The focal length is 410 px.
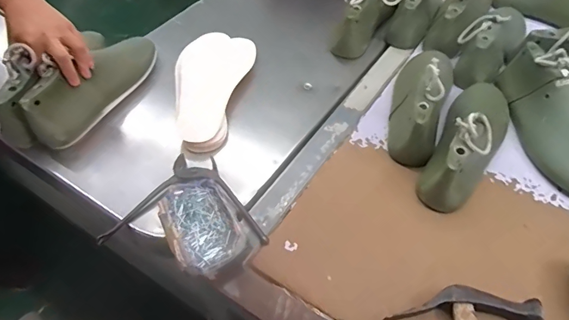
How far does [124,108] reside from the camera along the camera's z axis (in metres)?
0.657

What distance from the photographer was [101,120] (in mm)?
622

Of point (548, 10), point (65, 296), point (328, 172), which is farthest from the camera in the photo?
point (65, 296)

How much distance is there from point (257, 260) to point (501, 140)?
38.7 cm

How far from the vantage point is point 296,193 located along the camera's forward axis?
0.543 m

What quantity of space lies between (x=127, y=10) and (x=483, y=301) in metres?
0.903

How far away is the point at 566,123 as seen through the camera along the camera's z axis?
1.808 feet

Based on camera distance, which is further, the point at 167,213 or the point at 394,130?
the point at 394,130

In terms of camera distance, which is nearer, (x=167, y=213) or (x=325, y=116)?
(x=167, y=213)

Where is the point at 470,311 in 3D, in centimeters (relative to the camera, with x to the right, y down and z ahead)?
(19.0, 15.5, 42.2)

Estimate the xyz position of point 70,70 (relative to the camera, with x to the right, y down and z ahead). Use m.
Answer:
(-0.299, -0.125, 0.576)

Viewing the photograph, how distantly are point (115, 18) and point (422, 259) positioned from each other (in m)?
0.828

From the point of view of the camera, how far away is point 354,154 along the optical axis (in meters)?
0.588

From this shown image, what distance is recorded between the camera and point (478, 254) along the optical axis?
0.490m

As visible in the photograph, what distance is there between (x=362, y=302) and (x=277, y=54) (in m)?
0.446

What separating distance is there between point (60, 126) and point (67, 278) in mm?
873

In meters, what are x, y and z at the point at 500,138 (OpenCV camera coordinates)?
(0.308, -0.030, 0.584)

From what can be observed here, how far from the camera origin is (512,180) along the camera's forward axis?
559mm

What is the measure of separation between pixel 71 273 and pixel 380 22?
114.7 cm

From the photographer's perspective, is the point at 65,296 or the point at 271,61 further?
the point at 65,296

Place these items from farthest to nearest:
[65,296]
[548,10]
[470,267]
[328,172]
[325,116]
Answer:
[65,296] > [548,10] > [325,116] > [328,172] > [470,267]

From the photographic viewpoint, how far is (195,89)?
75.8 centimetres

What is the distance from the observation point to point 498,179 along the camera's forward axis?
55.8cm
